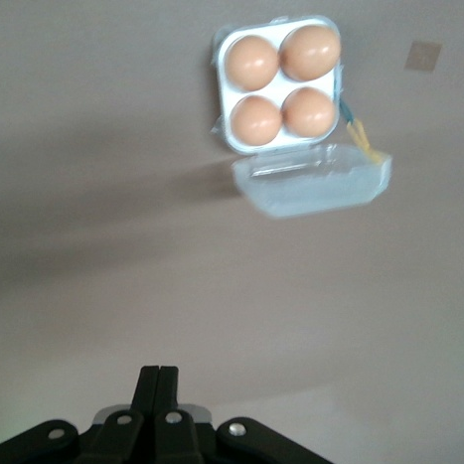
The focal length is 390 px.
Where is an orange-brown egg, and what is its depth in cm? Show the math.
Pixel: (307, 108)
Edges: (282, 112), (335, 112)
Size in the image = 335 - 282 = 53 px
True size ≈ 4.2 cm
Distance = focal length × true size / size in the image = 390 × 4.2 / 53 = 30.9 cm
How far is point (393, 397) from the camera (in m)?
0.555
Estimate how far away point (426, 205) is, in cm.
42.2
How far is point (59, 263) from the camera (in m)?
0.413
